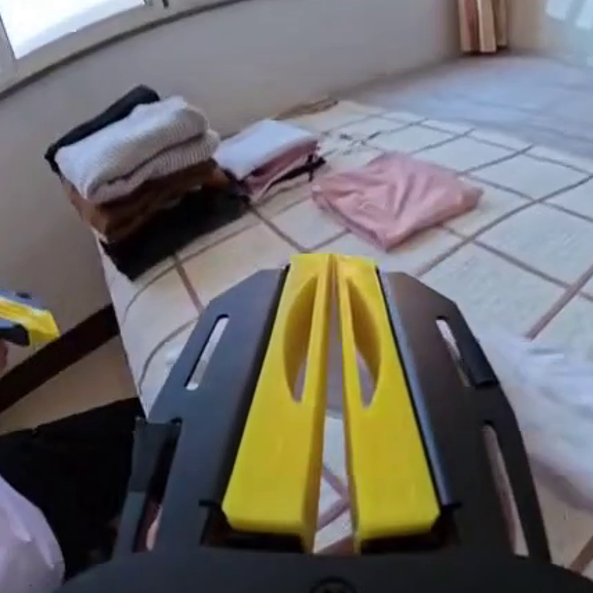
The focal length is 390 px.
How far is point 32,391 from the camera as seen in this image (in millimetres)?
1662

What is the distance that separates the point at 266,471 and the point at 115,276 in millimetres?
919

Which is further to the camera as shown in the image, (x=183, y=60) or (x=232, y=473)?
(x=183, y=60)

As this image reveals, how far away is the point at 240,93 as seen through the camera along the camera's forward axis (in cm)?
142.9

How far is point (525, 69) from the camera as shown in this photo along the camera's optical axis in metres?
1.381

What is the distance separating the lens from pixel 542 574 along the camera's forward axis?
4.0 centimetres

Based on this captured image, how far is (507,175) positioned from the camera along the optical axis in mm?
709

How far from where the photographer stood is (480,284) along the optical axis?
1.619 feet

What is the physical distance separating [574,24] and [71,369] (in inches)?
116.94

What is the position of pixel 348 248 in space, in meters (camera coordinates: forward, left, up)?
(0.634, -0.085, 0.079)

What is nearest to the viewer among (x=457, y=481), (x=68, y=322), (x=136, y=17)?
(x=457, y=481)

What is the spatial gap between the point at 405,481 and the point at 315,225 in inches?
27.03

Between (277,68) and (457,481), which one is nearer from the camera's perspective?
(457,481)

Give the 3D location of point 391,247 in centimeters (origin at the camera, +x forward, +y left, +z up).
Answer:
(60.7, -15.1, 8.0)

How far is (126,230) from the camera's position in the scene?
715 millimetres

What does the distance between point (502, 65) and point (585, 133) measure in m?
0.961

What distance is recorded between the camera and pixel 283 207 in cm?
82.0

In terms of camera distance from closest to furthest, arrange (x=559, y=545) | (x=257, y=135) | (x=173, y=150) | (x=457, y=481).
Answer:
(x=457, y=481), (x=559, y=545), (x=173, y=150), (x=257, y=135)

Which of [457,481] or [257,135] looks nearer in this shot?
[457,481]

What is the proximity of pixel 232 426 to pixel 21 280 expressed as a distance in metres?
1.733

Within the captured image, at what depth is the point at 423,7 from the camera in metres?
1.558

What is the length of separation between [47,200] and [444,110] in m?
1.451

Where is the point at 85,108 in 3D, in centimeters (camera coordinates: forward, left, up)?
(121.9, 77.7, 67.4)
